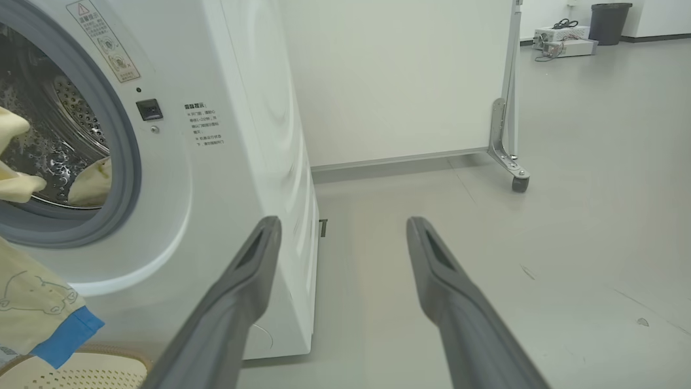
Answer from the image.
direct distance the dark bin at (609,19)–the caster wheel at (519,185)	135.7 inches.
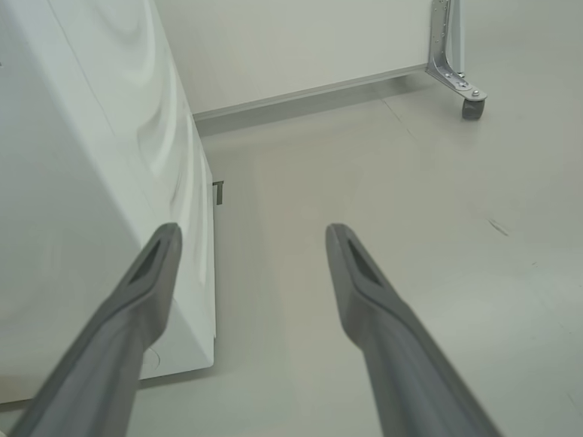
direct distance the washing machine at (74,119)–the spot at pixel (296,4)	29.7 inches.
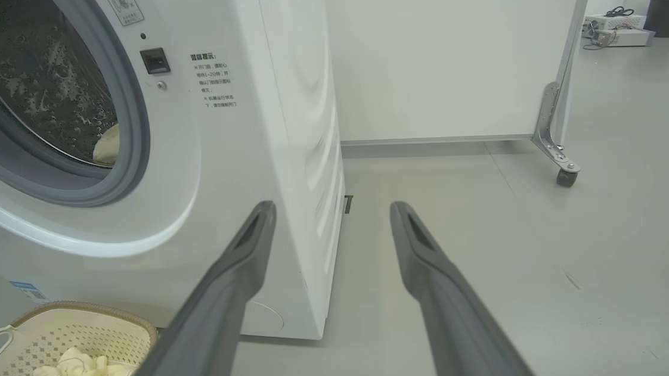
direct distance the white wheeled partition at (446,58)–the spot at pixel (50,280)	41.3 inches.
